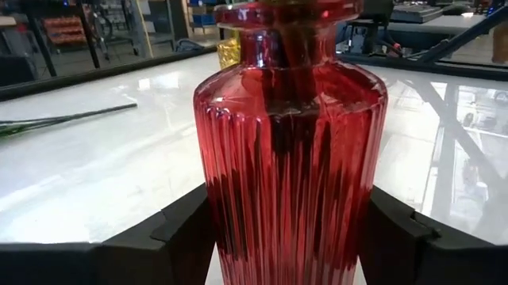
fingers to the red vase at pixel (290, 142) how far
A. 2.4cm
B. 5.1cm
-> B.
